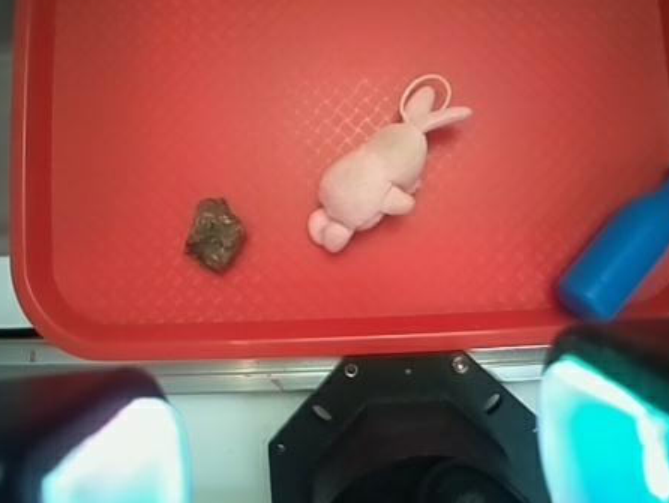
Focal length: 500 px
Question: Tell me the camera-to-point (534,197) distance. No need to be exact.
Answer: 279 millimeters.

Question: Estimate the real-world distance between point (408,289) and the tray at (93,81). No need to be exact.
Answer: 223 millimeters.

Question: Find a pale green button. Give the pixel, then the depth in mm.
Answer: I can't tell, because I don't see any pale green button.

